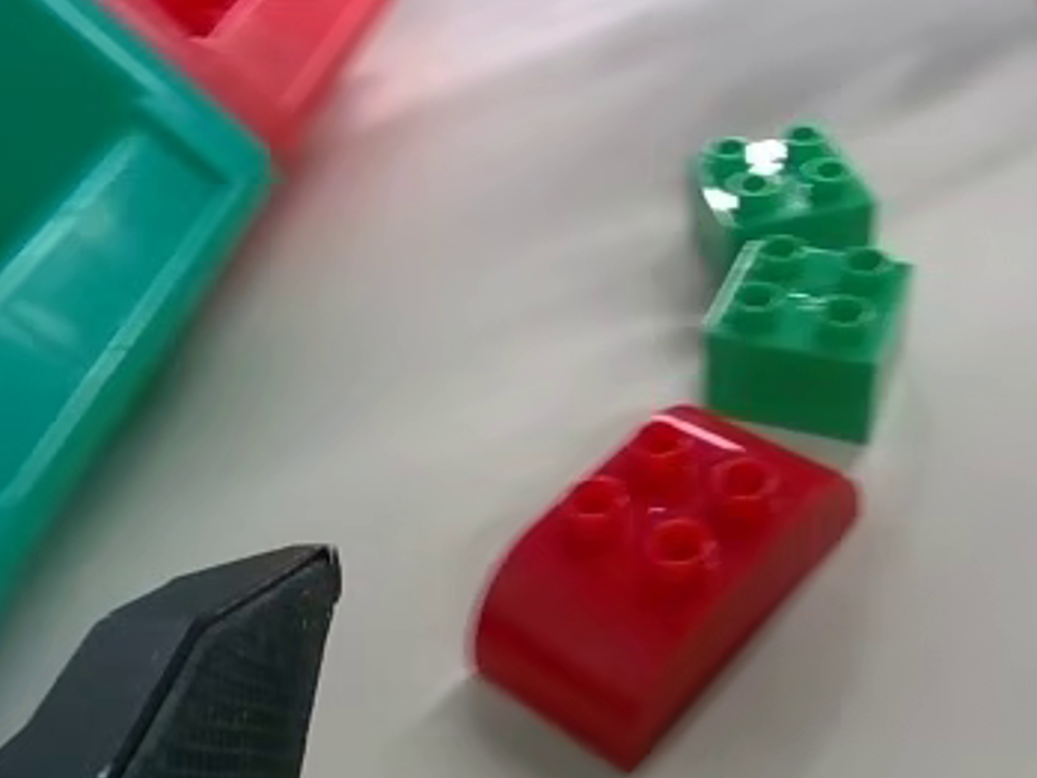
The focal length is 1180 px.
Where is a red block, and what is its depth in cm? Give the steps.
Position in the image: (655, 568)
Edges: (568, 490), (740, 644)
Size in pixels = √((740 − 568)² + (644 − 490)²) = 231 px
Physical size ≈ 3.5 cm
Depth = focal length × physical size / size in pixels = 1180 × 3.5 / 231 = 17.9 cm
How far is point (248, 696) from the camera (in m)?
0.081
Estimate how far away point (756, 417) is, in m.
0.217
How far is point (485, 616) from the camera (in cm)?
17.3
